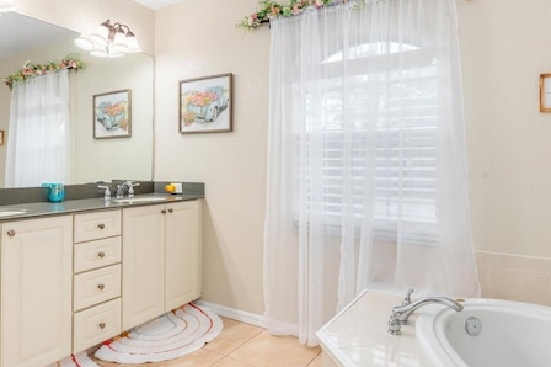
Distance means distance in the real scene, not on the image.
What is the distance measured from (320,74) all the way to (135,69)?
1.66m

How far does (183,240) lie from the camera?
283 cm

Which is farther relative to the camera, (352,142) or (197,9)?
(197,9)

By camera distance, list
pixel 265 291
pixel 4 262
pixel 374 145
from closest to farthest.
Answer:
1. pixel 4 262
2. pixel 374 145
3. pixel 265 291

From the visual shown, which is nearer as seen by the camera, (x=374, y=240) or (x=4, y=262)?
(x=4, y=262)

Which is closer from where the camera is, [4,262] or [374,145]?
[4,262]

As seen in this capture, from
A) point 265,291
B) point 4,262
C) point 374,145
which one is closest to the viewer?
point 4,262

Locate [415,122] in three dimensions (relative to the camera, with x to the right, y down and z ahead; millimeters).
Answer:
(776, -343, 2046)

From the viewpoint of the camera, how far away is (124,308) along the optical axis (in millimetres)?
2396

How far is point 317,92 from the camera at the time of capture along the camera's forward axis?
2.33 meters

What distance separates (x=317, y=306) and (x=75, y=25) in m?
2.60

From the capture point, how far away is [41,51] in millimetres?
2436

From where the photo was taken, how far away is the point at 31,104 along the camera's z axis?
2.41 metres

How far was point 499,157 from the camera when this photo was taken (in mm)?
1908

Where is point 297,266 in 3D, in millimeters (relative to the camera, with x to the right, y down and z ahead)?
(145, 558, 2551)

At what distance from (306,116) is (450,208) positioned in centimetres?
101

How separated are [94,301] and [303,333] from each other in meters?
1.30

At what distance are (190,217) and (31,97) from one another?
136 cm

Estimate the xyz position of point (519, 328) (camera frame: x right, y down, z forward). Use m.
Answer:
(1.05, 0.62, 1.66)

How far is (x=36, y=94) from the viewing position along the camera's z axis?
2.44m

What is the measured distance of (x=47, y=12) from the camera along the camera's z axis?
7.96ft

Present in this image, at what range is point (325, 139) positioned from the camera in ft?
7.68

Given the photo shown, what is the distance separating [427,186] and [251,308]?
1575 mm
